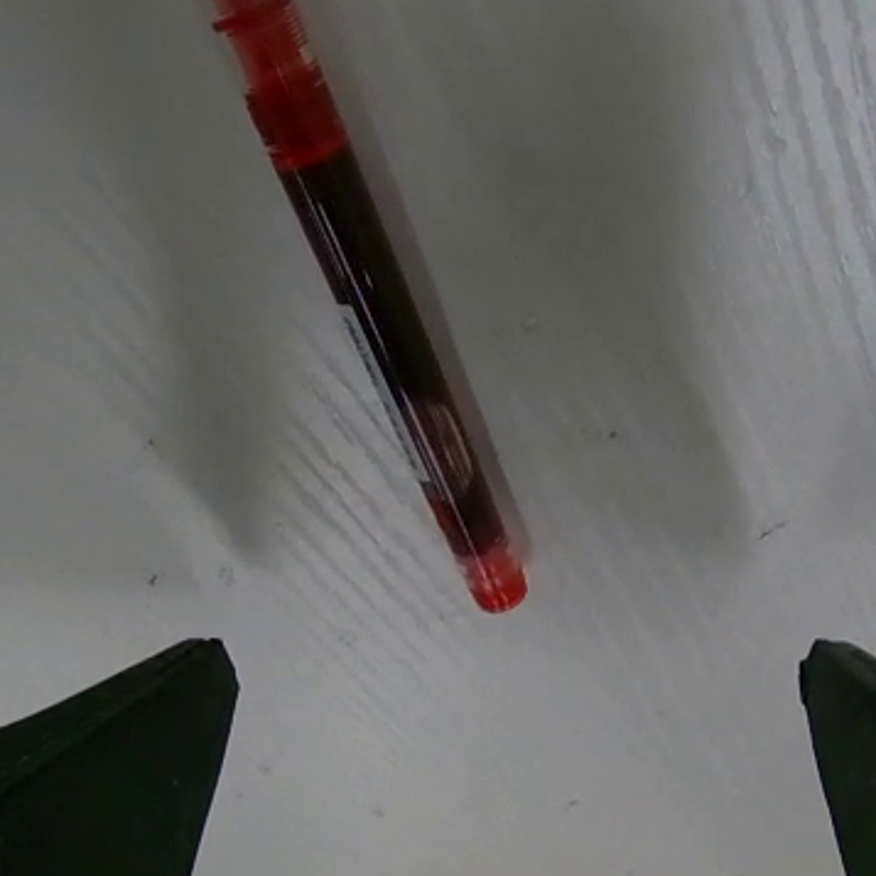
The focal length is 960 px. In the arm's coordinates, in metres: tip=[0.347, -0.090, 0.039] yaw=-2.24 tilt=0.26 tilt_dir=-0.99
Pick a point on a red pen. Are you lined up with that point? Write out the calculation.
Red pen: pixel (293, 111)
Going straight down, the gripper lands at: (511, 599)
Gap right in the picture ≈ -0.024 m
Gap up in the picture ≈ 0.077 m
Picture right, in the arm's axes = (cos(yaw), sin(yaw)) = (cos(-2.24), sin(-2.24)) = (-0.620, -0.784)
Picture up, in the arm's axes = (-sin(yaw), cos(yaw)) = (0.784, -0.620)
Move = gap right × picture right + gap up × picture up = -0.024 × (-0.620, -0.784) + 0.077 × (0.784, -0.620) = (0.075, -0.029) m
Target = tip + move = (0.347, -0.090) + (0.075, -0.029) = (0.422, -0.119) m
Length of the move = √(0.075² + (-0.029)²) = 0.080 m
Lined up (within 0.02 m)? 0.080 ≥ 0.02, so no
